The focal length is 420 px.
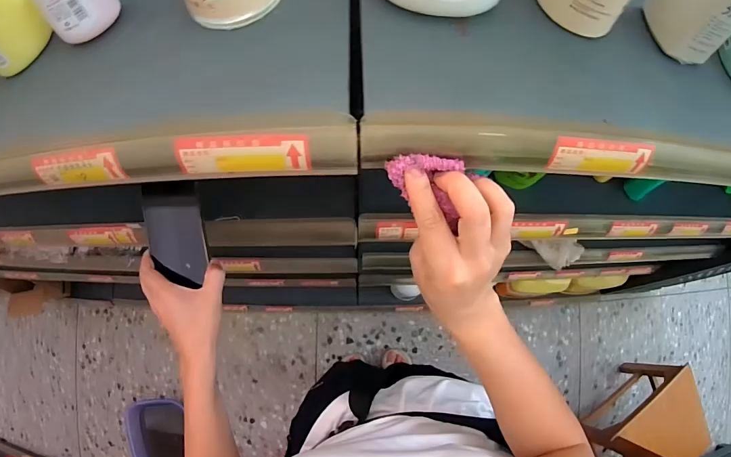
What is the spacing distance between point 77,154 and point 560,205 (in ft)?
1.765

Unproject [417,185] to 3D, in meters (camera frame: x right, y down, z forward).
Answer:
(0.035, -0.029, 0.278)

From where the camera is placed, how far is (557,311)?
1.486m

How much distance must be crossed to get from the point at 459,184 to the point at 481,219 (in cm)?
2.7

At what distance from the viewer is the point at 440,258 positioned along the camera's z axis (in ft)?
0.914

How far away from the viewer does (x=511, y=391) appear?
341mm

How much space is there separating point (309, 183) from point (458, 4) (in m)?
0.288

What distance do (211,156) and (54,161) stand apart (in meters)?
0.144

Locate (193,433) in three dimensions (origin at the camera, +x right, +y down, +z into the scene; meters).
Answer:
(-0.187, 0.225, 0.389)

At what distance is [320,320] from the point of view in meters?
1.441

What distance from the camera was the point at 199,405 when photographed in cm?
39.7

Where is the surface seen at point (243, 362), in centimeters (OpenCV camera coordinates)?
(-43.4, 47.9, 138.8)

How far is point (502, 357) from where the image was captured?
1.111 feet

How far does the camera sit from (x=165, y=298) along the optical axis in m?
0.409

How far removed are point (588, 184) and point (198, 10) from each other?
51.6 centimetres

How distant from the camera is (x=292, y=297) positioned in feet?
4.099

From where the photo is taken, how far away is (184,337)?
0.405m

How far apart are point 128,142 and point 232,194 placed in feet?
0.816
